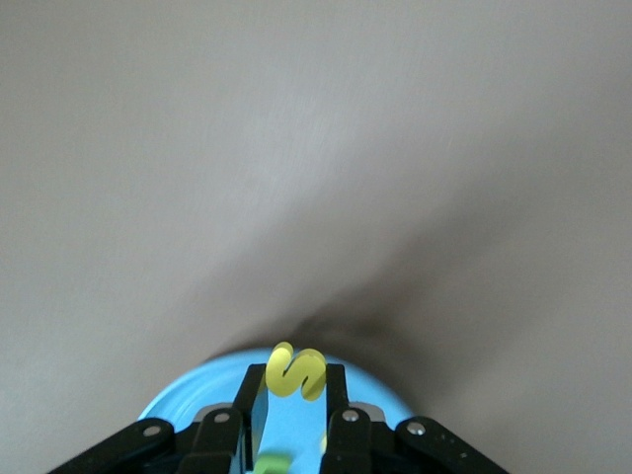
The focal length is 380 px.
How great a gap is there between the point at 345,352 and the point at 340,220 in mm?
84

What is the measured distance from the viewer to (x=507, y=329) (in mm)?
238

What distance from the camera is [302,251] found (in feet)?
0.775

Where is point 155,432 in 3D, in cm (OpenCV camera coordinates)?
(-4.6, 5.4, 10.8)

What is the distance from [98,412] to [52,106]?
0.198 metres

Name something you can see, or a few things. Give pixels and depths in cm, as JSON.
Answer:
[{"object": "blue plate", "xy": [183, 407], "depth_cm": 23.8}, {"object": "blurred green letter", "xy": [274, 460], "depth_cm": 24.1}]

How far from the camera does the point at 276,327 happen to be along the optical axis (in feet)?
0.795

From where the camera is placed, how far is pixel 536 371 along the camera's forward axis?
0.790ft

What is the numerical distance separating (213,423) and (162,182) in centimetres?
16.3

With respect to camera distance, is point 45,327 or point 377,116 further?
point 45,327

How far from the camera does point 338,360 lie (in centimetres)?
23.6

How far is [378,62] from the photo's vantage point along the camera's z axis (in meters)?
0.222

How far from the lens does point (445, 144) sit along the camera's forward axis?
226 millimetres

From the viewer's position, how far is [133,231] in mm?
238

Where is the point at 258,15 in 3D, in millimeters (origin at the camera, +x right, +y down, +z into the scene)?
(-35, -131, 221)

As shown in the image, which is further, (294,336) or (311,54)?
(294,336)

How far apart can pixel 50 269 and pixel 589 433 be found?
36.1cm
